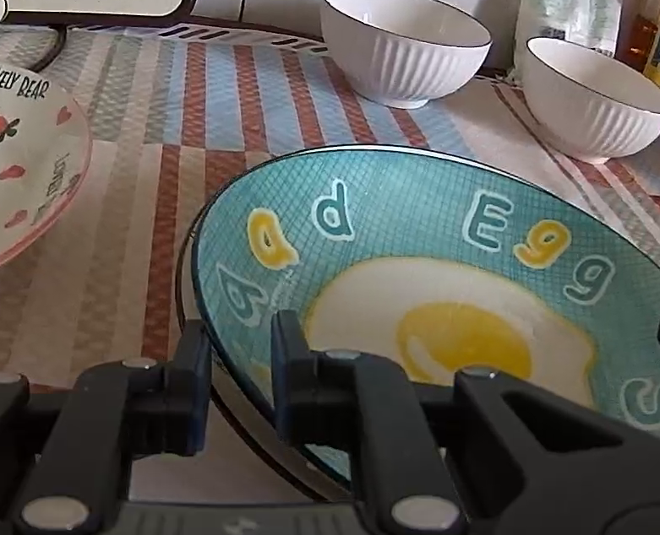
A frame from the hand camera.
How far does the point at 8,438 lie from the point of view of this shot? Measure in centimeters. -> Around 7.9 cm
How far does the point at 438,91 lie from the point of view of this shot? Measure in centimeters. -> Around 39.8 cm
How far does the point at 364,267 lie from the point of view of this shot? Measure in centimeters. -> Around 23.8 cm
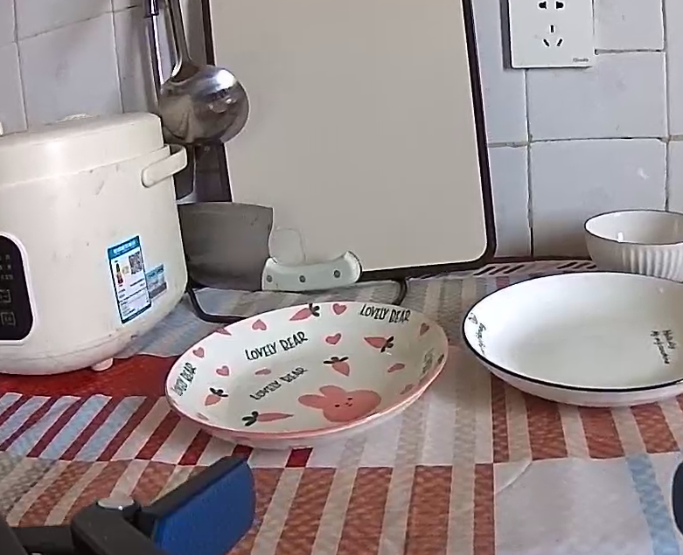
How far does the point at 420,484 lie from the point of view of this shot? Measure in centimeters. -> Around 35.2 cm
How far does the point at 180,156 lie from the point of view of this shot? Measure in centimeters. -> Around 64.4 cm
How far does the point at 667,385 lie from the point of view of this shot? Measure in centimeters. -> Around 34.8 cm
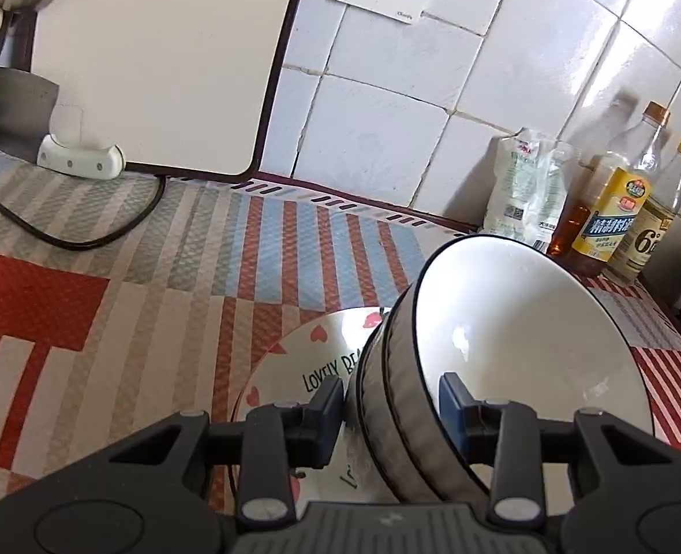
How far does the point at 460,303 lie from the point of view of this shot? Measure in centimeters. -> Around 18.2 cm
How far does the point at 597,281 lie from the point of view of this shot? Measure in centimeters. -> Around 53.9 cm
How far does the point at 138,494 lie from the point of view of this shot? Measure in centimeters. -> Around 6.0 cm
